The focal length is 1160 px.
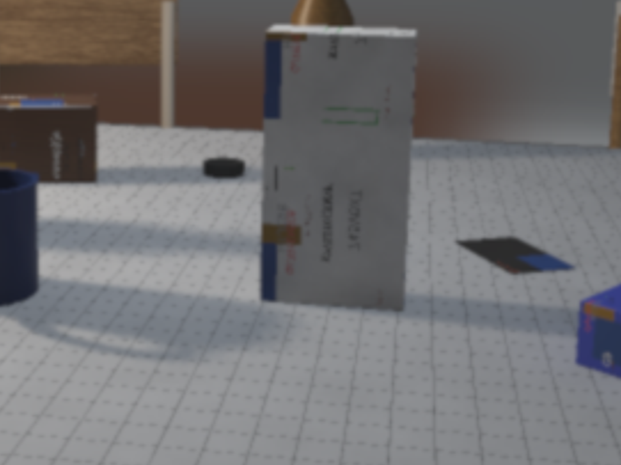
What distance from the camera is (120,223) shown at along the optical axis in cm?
93.9

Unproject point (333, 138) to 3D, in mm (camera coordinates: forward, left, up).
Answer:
(733, -15, 59)

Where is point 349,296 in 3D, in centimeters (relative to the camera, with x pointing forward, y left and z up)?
(75.9, -2.5, -4.1)

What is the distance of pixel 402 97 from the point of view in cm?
72.1

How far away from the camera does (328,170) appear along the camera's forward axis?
739 mm

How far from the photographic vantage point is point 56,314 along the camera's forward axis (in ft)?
2.386

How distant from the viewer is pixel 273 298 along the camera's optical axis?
766 mm

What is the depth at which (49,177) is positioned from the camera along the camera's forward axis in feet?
3.479

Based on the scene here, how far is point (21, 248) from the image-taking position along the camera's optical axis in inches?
29.11

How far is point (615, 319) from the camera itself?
66.1 cm

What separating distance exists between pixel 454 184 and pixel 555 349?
423 millimetres

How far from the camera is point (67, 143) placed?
1.055 m

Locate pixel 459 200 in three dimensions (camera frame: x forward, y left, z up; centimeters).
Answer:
(105.2, -13.3, 2.9)
